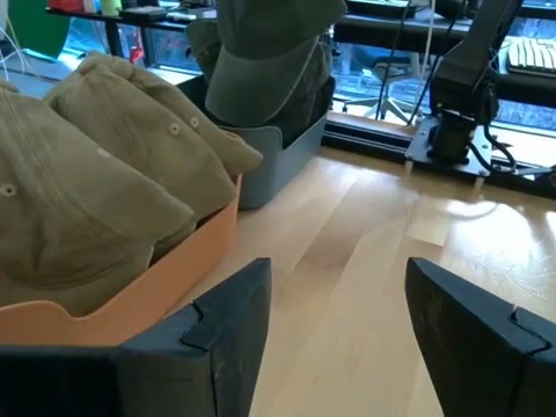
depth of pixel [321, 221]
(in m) 0.472 meters
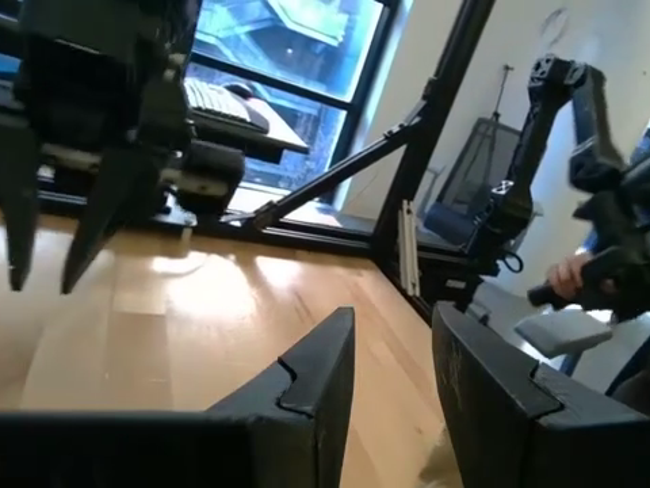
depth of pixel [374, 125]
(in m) 3.011 meters
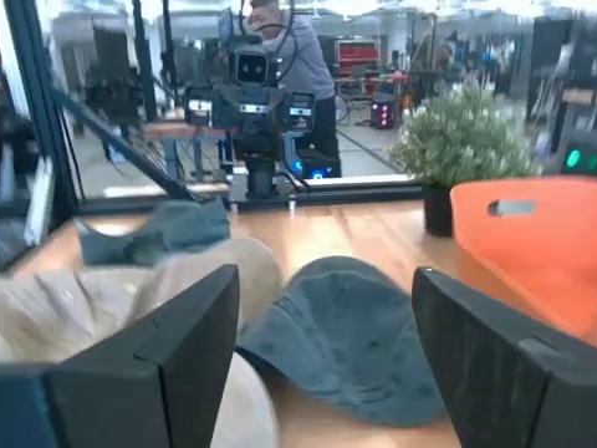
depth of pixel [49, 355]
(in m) 0.349 meters
